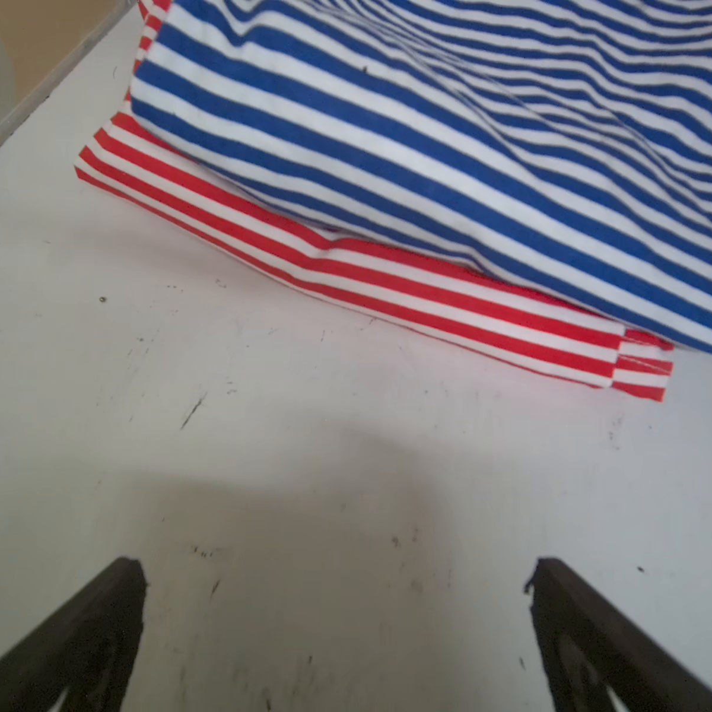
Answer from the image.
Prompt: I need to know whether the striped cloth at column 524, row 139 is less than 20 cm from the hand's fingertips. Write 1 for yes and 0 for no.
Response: 1

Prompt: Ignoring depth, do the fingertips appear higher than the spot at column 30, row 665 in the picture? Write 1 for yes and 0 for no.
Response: 1

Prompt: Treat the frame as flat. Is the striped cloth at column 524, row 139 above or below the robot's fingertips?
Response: above

